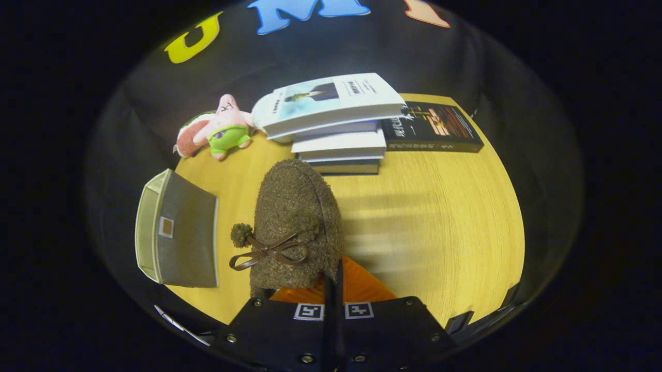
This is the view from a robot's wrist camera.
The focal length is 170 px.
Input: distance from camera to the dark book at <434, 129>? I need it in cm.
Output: approximately 31.8 cm
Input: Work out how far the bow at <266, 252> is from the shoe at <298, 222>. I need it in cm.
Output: approximately 3.6 cm
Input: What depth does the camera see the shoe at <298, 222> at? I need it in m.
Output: approximately 0.120 m
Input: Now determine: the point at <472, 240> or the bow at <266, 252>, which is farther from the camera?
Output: the point at <472, 240>
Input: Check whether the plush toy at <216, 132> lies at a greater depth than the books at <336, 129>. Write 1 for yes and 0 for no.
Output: 1
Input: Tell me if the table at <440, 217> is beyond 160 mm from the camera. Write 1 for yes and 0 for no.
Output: 1
